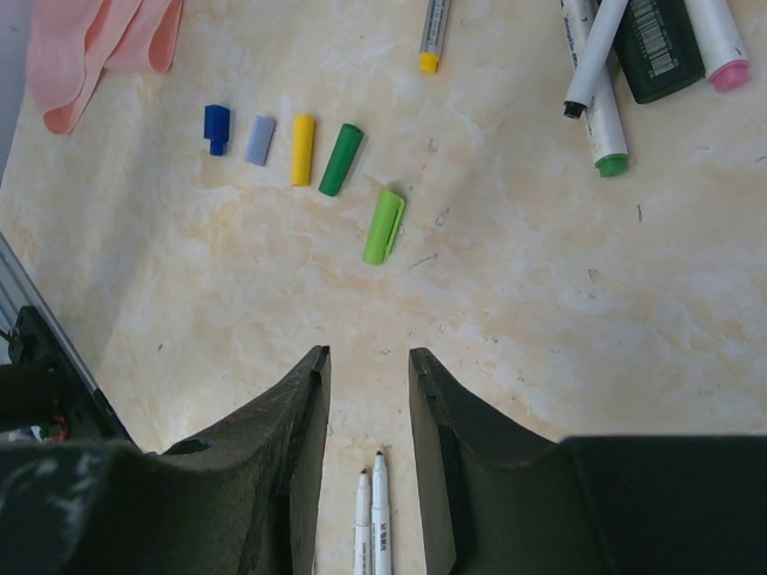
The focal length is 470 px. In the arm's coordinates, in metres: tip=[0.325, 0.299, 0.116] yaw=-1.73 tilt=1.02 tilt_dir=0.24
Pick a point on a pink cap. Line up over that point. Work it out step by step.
Pink cap: pixel (731, 77)
Going straight down, the gripper lands at: (480, 337)
Error right in the picture ≈ 0.102 m
Error up in the picture ≈ 0.100 m
Picture right, in the arm's axes = (cos(yaw), sin(yaw)) = (cos(-1.73), sin(-1.73)) = (-0.159, -0.987)
Picture up, in the arm's axes = (-sin(yaw), cos(yaw)) = (0.987, -0.159)
Move = error right × picture right + error up × picture up = 0.102 × (-0.159, -0.987) + 0.100 × (0.987, -0.159) = (0.082, -0.117) m
Target = tip + move = (0.325, 0.299) + (0.082, -0.117) = (0.407, 0.182) m
Length of the move = √(0.082² + (-0.117)²) = 0.143 m
Lined up before the move (within 0.02 m)? 0.143 ≥ 0.02, so no
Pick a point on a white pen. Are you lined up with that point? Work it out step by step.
White pen: pixel (381, 530)
Going straight down, the gripper lands at: (480, 337)
Error right in the picture ≈ -0.057 m
Error up in the picture ≈ -0.109 m
Picture right, in the arm's axes = (cos(yaw), sin(yaw)) = (cos(-1.73), sin(-1.73)) = (-0.159, -0.987)
Picture up, in the arm's axes = (-sin(yaw), cos(yaw)) = (0.987, -0.159)
Move = error right × picture right + error up × picture up = -0.057 × (-0.159, -0.987) + (-0.109) × (0.987, -0.159) = (-0.099, 0.074) m
Target = tip + move = (0.325, 0.299) + (-0.099, 0.074) = (0.226, 0.373) m
Length of the move = √((-0.099)² + 0.074²) = 0.124 m
Lined up (within 0.02 m)? 0.124 ≥ 0.02, so no
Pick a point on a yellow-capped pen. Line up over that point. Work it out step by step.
Yellow-capped pen: pixel (305, 122)
Going straight down, the gripper lands at: (480, 337)
Error right in the picture ≈ -0.104 m
Error up in the picture ≈ 0.125 m
Picture right, in the arm's axes = (cos(yaw), sin(yaw)) = (cos(-1.73), sin(-1.73)) = (-0.159, -0.987)
Picture up, in the arm's axes = (-sin(yaw), cos(yaw)) = (0.987, -0.159)
Move = error right × picture right + error up × picture up = -0.104 × (-0.159, -0.987) + 0.125 × (0.987, -0.159) = (0.140, 0.083) m
Target = tip + move = (0.325, 0.299) + (0.140, 0.083) = (0.465, 0.382) m
Length of the move = √(0.140² + 0.083²) = 0.163 m
Lined up before the move (within 0.02 m)? 0.163 ≥ 0.02, so no
